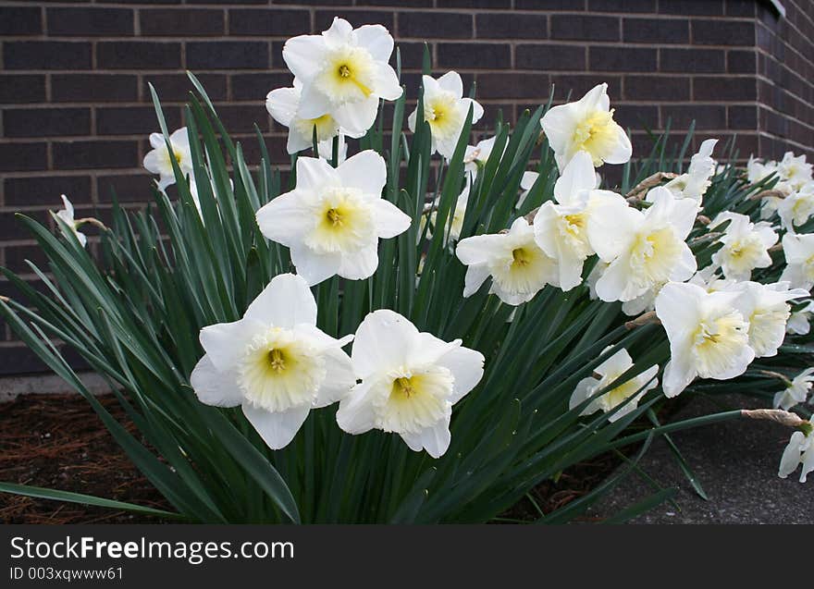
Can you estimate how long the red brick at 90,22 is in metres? Around 0.20 m
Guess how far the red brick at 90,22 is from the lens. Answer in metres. Around 2.72 m
